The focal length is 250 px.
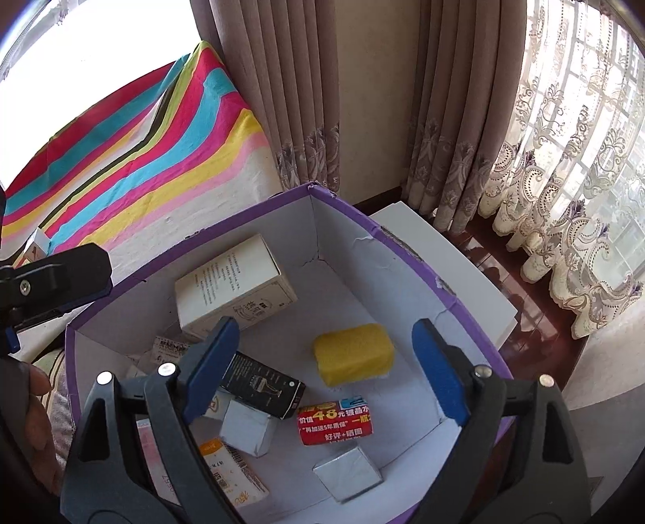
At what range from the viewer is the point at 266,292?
19.3 centimetres

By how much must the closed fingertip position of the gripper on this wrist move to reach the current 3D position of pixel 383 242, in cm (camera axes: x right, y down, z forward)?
(4.2, -4.3, 5.3)

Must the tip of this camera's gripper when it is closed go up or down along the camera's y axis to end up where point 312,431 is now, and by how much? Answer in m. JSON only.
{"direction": "down", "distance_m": 0.102}

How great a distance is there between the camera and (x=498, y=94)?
43.2cm

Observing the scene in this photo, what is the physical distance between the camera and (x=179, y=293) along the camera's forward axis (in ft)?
0.608

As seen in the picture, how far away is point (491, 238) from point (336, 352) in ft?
3.005

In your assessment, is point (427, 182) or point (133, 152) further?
point (427, 182)

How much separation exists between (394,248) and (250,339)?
0.173m

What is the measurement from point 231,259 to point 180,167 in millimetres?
179

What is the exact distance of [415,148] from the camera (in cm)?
80.8

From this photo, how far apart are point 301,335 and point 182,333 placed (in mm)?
134

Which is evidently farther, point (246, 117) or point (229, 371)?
point (246, 117)

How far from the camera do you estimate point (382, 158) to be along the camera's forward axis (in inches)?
33.11

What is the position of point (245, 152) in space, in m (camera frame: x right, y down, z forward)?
(-0.087, -0.106, 0.242)

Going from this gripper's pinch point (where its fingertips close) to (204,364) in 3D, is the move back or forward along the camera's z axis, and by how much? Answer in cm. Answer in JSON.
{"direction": "back", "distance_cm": 5.6}

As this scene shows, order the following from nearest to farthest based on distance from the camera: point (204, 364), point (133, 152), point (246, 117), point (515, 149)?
point (204, 364), point (246, 117), point (133, 152), point (515, 149)

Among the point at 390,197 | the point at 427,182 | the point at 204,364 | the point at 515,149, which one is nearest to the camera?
the point at 204,364

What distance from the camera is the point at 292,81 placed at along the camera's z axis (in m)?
0.440

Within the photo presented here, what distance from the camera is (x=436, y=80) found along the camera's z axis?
54.4 centimetres

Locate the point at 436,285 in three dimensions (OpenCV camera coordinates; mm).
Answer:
(73, 24, 152)

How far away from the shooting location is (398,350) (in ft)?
0.748

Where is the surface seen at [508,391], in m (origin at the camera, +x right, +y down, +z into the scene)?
(0.061, 0.047, 0.056)

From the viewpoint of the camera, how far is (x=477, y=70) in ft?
1.352

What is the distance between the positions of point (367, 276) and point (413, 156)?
774 mm

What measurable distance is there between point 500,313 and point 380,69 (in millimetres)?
675

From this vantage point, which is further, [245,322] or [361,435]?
[245,322]

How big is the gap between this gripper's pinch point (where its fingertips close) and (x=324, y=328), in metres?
0.127
